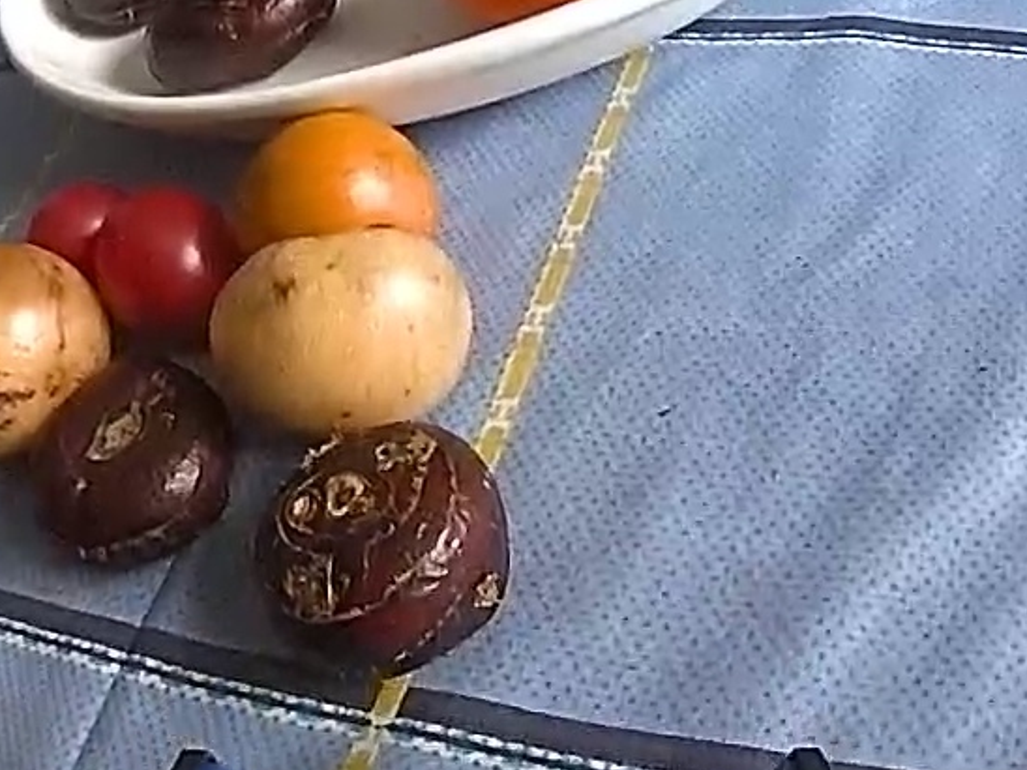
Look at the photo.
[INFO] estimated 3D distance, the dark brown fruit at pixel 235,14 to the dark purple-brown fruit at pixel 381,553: 0.15 metres.
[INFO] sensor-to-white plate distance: 0.20 metres.
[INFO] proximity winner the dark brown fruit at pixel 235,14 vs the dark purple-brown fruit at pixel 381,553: The dark purple-brown fruit.
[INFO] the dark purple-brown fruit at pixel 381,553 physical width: 0.04 metres.
